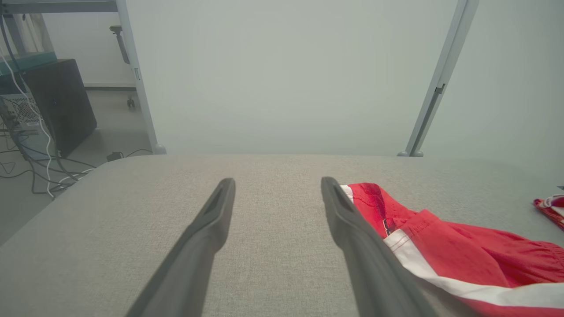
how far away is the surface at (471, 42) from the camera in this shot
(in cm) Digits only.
66
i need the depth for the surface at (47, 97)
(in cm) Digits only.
105
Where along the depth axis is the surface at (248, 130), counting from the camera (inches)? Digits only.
31
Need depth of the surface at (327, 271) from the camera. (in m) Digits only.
0.25
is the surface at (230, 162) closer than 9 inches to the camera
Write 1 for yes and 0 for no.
0
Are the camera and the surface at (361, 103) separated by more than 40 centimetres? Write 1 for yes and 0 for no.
1
